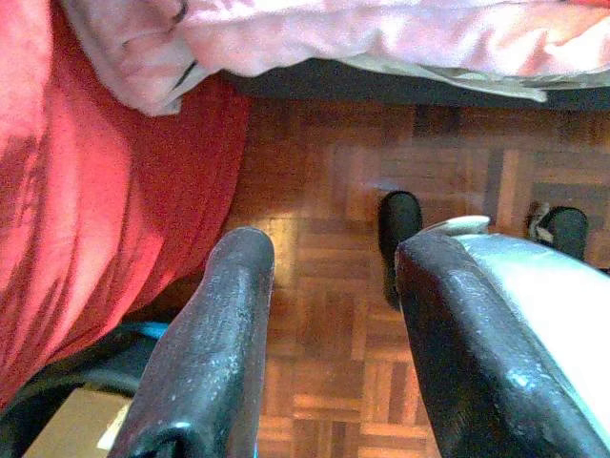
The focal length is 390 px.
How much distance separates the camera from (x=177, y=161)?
43.1 centimetres

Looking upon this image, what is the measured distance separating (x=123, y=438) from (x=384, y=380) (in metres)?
0.72

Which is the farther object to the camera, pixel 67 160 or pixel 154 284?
pixel 154 284

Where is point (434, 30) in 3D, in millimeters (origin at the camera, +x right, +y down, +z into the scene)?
(82, -126, 242)

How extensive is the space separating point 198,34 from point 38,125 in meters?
0.11

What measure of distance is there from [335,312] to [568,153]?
47.2 centimetres

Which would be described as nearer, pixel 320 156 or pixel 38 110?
pixel 38 110

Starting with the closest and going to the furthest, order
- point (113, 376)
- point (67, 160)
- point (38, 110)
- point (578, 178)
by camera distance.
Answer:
point (38, 110)
point (67, 160)
point (113, 376)
point (578, 178)

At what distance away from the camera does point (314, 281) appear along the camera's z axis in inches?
27.23

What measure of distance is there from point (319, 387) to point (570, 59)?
0.65 meters

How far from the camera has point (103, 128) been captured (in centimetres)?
31.6

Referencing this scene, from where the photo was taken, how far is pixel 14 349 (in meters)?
0.25

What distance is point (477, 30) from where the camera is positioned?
237mm

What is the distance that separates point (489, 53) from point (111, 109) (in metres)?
0.30

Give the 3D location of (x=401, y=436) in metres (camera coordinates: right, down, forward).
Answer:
(0.182, 0.394, 0.722)

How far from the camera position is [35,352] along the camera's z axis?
0.28 m

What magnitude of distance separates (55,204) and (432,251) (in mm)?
279

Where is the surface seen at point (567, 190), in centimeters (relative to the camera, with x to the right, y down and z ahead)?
(43.5, -6.4, 63.0)

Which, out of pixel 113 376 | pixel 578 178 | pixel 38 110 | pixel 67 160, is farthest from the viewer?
pixel 578 178

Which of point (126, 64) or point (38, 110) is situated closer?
point (38, 110)

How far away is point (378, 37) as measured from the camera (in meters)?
0.25

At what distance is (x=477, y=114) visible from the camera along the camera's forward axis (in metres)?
0.62

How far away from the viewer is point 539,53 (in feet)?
0.77
